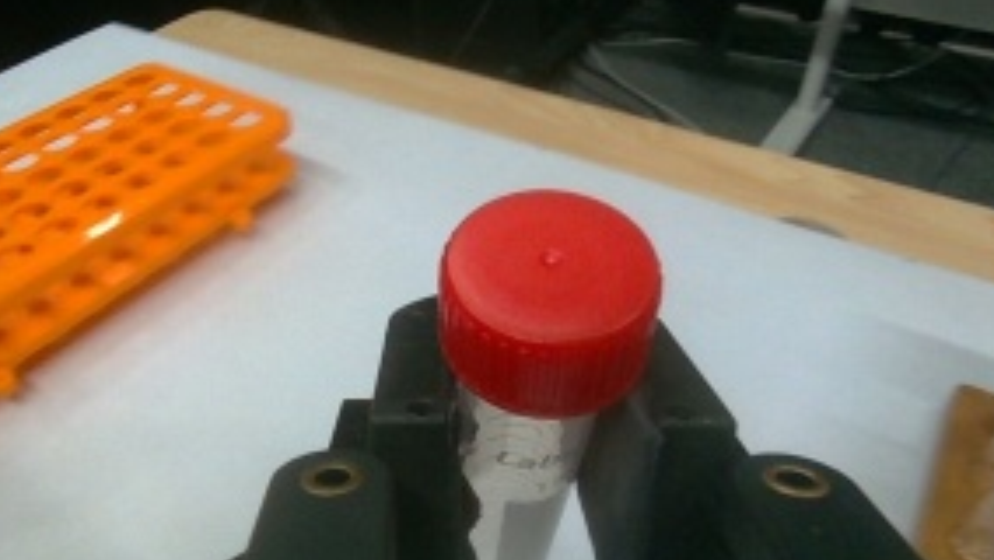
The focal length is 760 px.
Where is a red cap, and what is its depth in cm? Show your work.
Pixel: (551, 267)
Endpoints: (549, 190), (549, 414)
Apparent span = 414 - 190 = 224 px
Real span ≈ 2.1 cm
Depth = focal length · real span / apparent span = 760 · 2.1 / 224 = 7.1 cm
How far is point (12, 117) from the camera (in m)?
0.51
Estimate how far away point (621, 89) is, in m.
1.78
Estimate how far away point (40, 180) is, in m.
0.37
